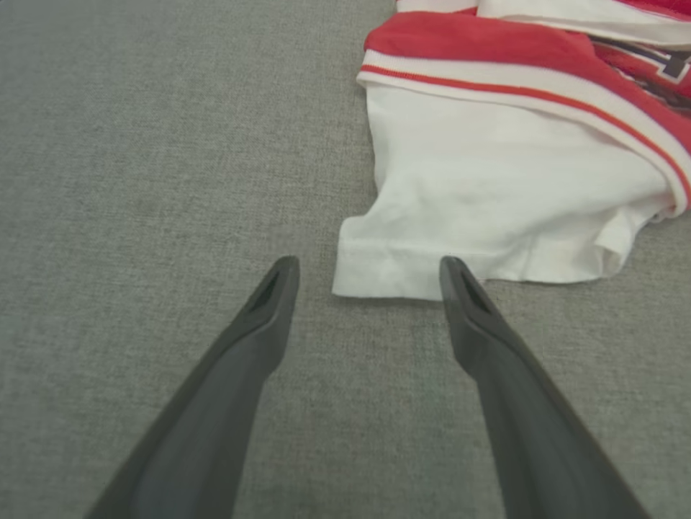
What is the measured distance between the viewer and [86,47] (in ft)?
0.606

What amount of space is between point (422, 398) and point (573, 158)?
100 mm

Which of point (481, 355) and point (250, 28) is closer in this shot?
point (481, 355)

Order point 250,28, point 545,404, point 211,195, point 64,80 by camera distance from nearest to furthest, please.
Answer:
1. point 545,404
2. point 211,195
3. point 64,80
4. point 250,28

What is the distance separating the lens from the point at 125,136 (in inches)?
5.95

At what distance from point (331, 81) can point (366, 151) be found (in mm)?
49

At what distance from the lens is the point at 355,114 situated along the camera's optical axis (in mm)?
160

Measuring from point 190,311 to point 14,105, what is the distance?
0.146 meters

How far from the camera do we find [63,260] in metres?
0.125

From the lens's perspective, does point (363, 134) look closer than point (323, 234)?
No

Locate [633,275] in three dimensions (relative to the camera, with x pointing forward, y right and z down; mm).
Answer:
(128, 109, 6)

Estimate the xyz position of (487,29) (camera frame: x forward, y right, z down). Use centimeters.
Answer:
(14.7, 6.2, -10.1)

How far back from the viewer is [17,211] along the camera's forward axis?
0.133m

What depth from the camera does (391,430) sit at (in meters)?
0.107

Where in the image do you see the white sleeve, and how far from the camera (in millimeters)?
[473,195], 118 millimeters

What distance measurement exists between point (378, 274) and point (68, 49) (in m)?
0.213

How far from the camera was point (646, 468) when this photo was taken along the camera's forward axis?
0.345 feet

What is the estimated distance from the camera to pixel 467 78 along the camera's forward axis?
0.147 metres
